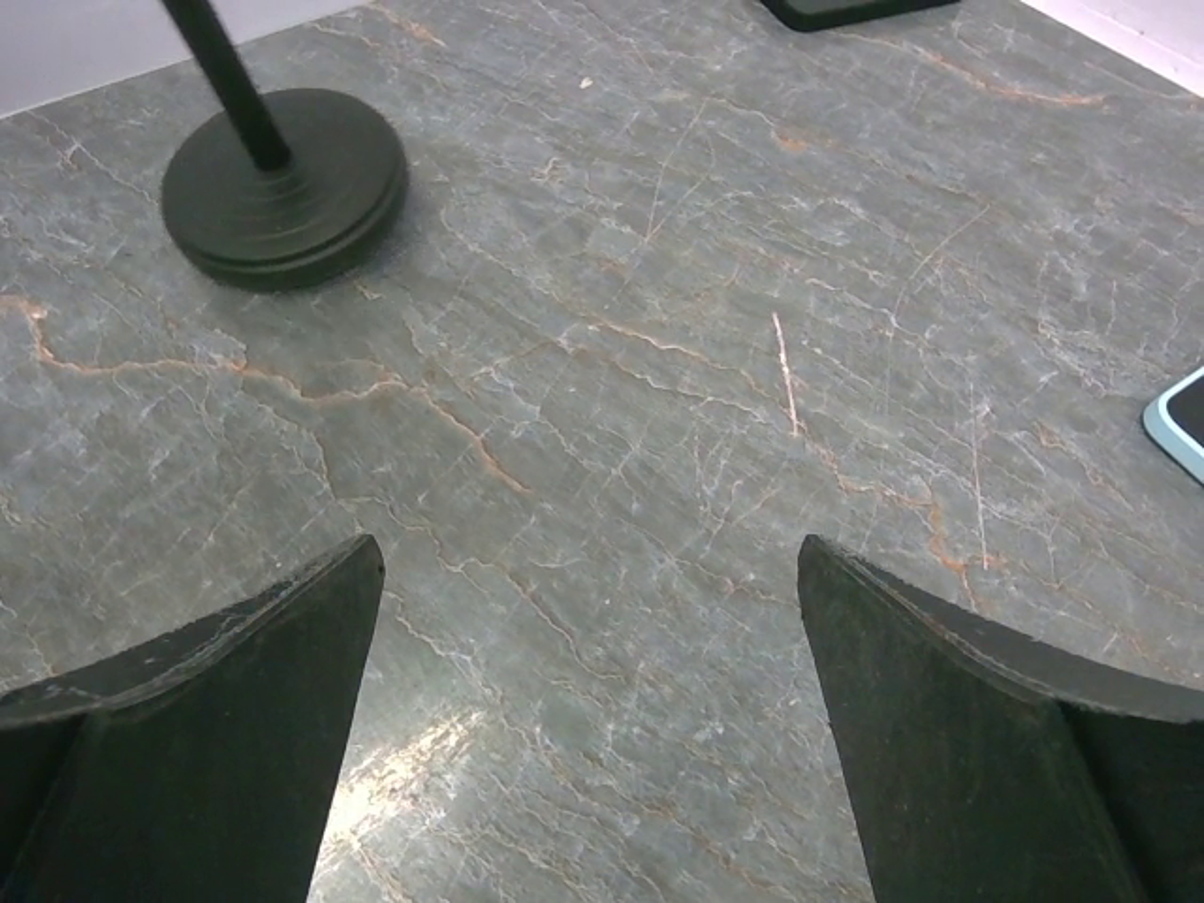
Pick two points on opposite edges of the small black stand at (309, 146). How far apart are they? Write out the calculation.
Physical size ≈ 10.1 cm
Edges: (183, 145), (402, 147)
Apparent size = sqrt((402 - 183)^2 + (147 - 145)^2) = 219 px
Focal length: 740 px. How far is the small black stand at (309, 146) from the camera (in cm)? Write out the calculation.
Distance = focal length * physical size / apparent size = 740 * 10.1 / 219 = 34.1 cm
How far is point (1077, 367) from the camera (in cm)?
34.1
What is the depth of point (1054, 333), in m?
0.351
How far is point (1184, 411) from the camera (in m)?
0.315
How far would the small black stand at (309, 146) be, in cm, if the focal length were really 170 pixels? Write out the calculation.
Distance = focal length * physical size / apparent size = 170 * 10.1 / 219 = 7.8 cm
